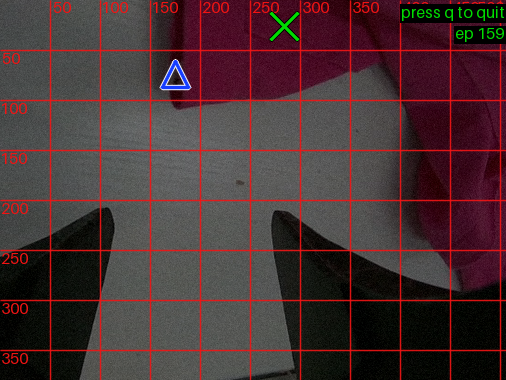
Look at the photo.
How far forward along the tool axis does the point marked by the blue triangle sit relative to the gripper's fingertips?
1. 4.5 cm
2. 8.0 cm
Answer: 2. 8.0 cm
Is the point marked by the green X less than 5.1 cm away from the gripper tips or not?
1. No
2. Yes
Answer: 1. No
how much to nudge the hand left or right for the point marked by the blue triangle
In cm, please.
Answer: left by 1.0 cm
